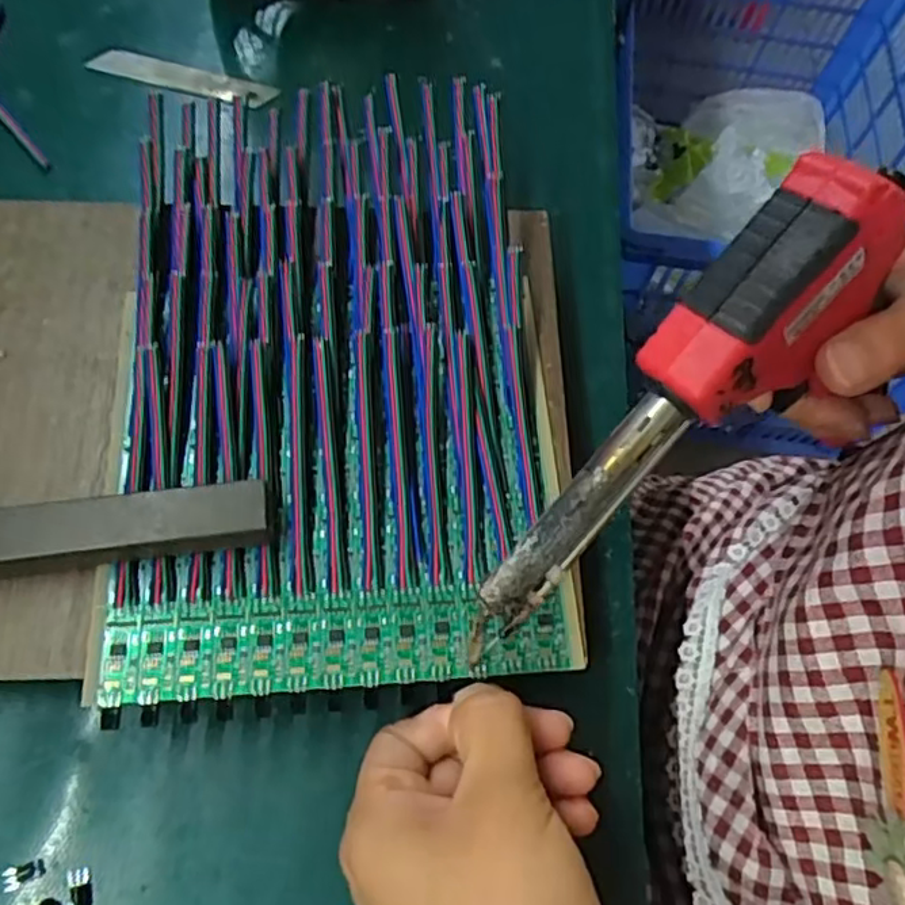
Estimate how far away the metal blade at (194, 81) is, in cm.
41.5
